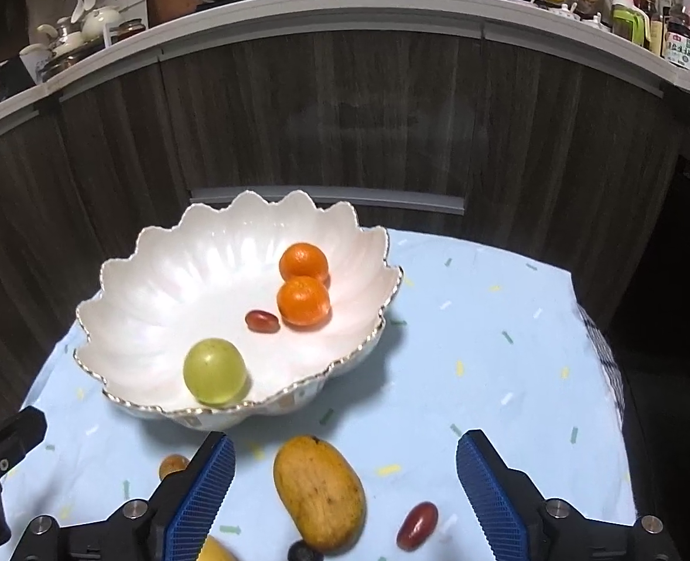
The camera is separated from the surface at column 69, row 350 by 11.5in.
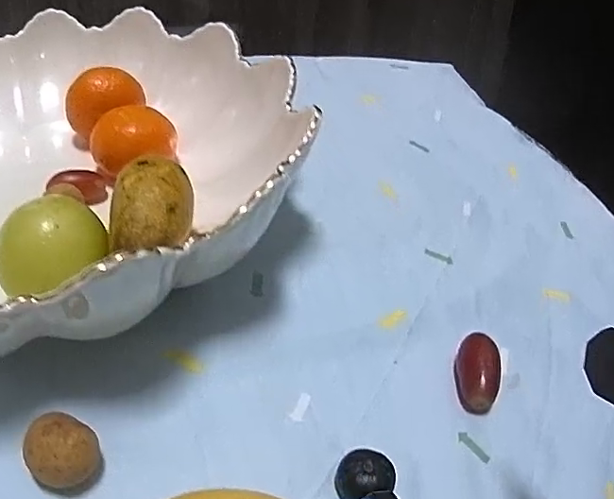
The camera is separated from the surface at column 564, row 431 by 8.6in.
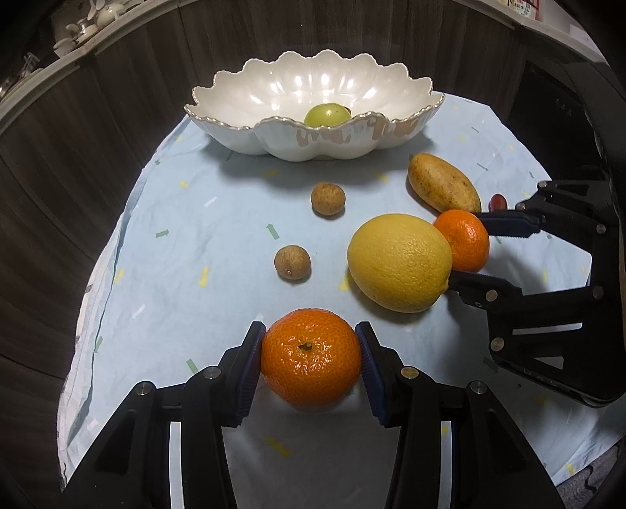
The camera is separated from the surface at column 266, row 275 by 6.2in.
